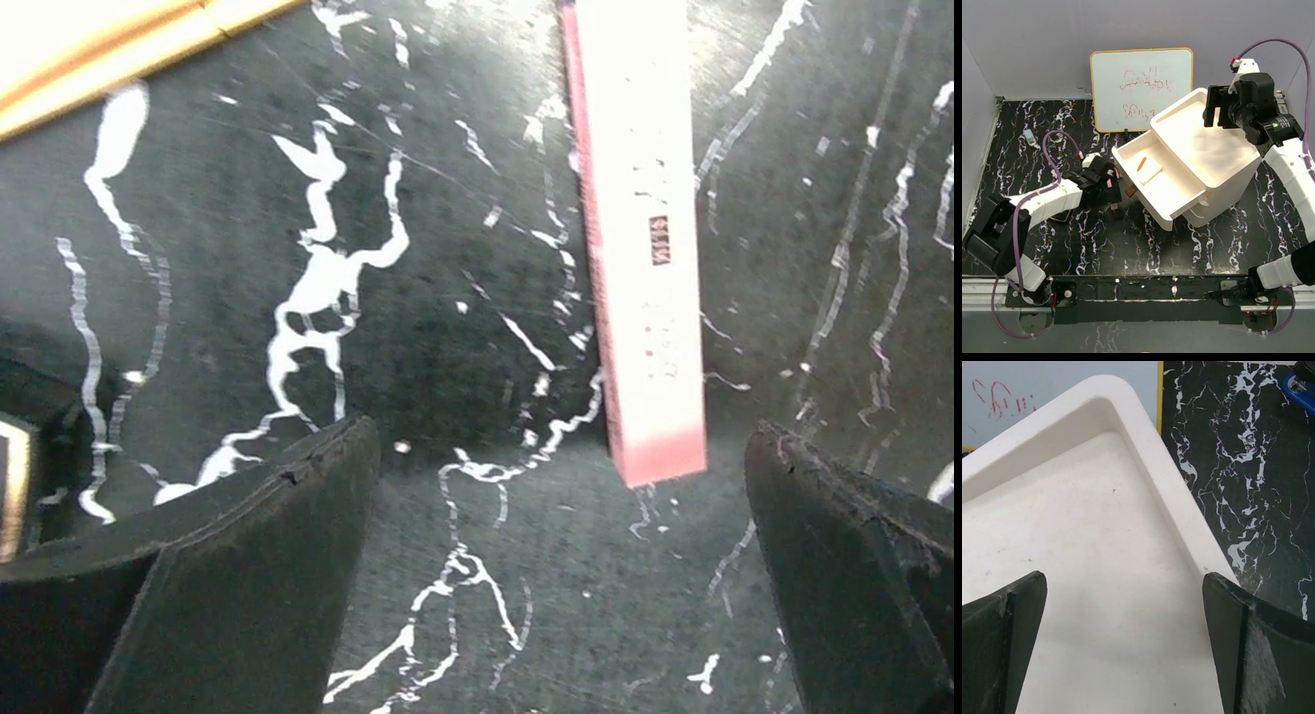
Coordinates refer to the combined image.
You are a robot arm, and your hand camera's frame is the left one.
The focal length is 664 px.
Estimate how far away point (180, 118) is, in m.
0.13
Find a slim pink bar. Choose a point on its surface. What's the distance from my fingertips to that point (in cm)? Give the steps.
Where the fingertips would meet: pixel (559, 433), depth ~ 14.9 cm
Slim pink bar: pixel (639, 241), depth ~ 13.9 cm
Ahead = object depth - fingertip depth = 13.9 - 14.9 = -1.0 cm
Right of the fingertips ~ 1.7 cm
Down from the fingertips ~ -4.1 cm
Total distance = sqrt(ahead**2 + right**2 + down**2) = sqrt((-1.0)**2 + 1.7**2 + (-4.1)**2) = 4.5 cm
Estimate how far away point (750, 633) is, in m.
0.21
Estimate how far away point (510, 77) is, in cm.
13.7
